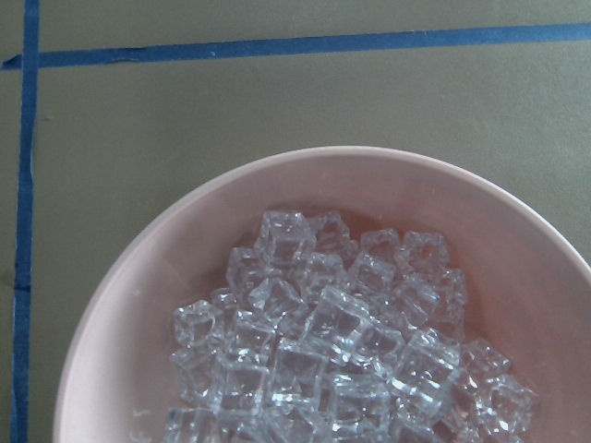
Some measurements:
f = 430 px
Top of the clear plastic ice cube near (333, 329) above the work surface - 5.3 cm
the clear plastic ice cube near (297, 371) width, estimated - 2.2 cm
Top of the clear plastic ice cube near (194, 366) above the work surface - 4.5 cm
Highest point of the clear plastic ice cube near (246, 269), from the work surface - 4.7 cm
